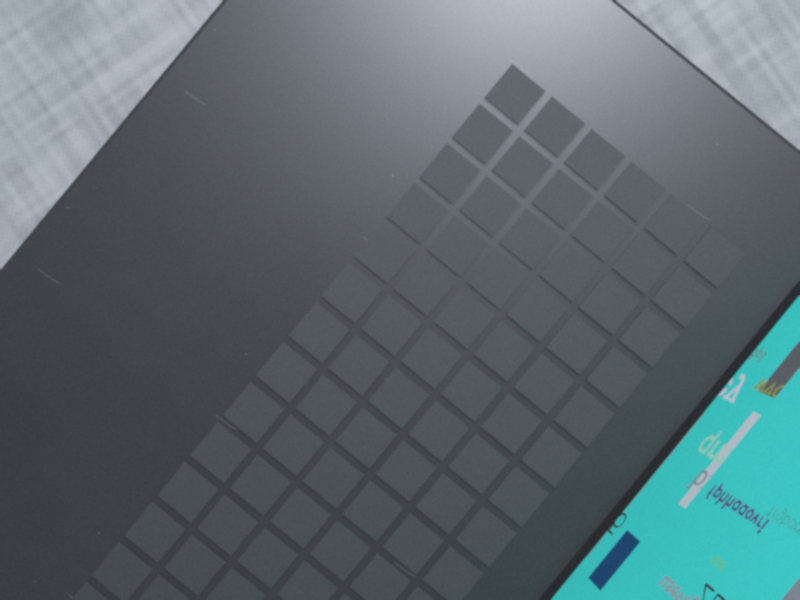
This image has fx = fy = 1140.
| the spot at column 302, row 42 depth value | 42 centimetres |
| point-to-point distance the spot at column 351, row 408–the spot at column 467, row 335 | 5 centimetres |
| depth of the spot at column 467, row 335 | 42 centimetres |
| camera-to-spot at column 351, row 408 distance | 42 centimetres |
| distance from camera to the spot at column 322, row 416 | 42 centimetres |
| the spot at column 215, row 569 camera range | 42 centimetres |
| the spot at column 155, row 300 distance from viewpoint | 42 centimetres |
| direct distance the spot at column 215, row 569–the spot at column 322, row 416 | 7 centimetres |
